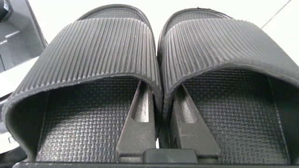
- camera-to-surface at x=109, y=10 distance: 16 centimetres.
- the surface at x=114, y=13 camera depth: 16 centimetres.
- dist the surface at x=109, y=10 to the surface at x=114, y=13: 1 centimetre.
